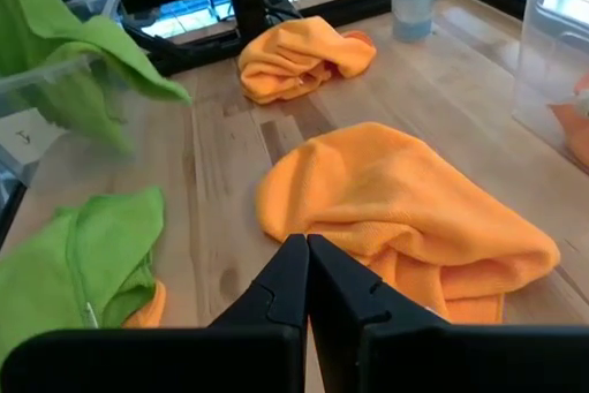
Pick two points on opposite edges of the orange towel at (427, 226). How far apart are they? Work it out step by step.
Physical size: about 24.2 cm
Edges: (282, 158), (536, 278)
Size in the image = sqrt((536 - 282)^2 + (278 - 158)^2) = 281 px
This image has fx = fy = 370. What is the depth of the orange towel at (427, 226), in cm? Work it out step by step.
Distance = focal length * physical size / size in the image = 370 * 24.2 / 281 = 31.9 cm
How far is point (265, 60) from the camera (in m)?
0.513
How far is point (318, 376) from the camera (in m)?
0.253
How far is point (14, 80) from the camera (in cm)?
35.6
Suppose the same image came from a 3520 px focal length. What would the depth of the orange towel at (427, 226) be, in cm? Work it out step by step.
Distance = focal length * physical size / size in the image = 3520 * 24.2 / 281 = 303.1 cm
